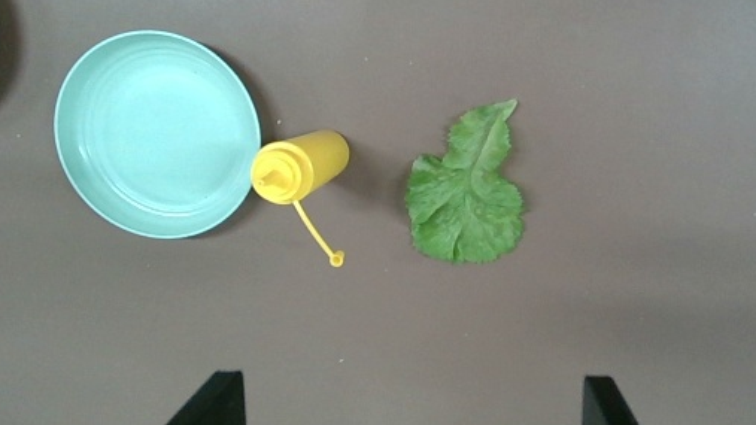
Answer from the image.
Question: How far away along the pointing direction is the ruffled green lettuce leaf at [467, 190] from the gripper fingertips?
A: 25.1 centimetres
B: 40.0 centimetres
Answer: B

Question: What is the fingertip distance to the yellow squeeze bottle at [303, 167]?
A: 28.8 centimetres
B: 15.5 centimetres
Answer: A

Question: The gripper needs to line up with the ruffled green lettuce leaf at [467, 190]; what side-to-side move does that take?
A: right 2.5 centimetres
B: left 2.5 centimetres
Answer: A

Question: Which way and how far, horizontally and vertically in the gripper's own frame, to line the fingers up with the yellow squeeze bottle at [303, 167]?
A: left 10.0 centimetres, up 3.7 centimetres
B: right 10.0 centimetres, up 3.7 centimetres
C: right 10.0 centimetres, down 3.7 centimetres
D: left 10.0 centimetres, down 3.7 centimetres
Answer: A

